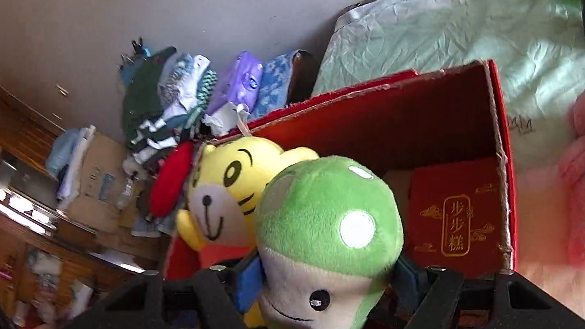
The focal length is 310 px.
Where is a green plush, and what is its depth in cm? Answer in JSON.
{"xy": [329, 236], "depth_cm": 10.4}
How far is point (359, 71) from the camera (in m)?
0.433
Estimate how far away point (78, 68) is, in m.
0.930
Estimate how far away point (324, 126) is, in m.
0.249
